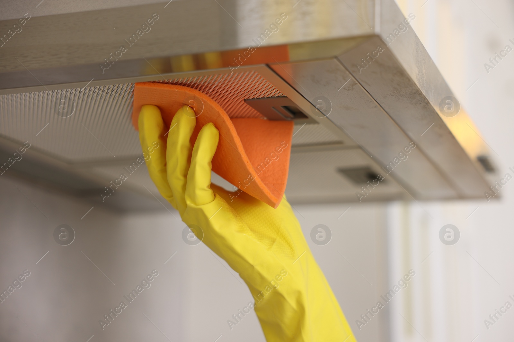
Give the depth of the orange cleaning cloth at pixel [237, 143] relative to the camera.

0.40 m

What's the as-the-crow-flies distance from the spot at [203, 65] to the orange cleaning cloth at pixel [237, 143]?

0.08 m

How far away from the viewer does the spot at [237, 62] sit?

0.32 m

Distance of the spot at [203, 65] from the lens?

0.33 m

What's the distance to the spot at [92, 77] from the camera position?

0.35 m

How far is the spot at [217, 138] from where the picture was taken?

0.41 m

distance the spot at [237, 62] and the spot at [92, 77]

0.10 m

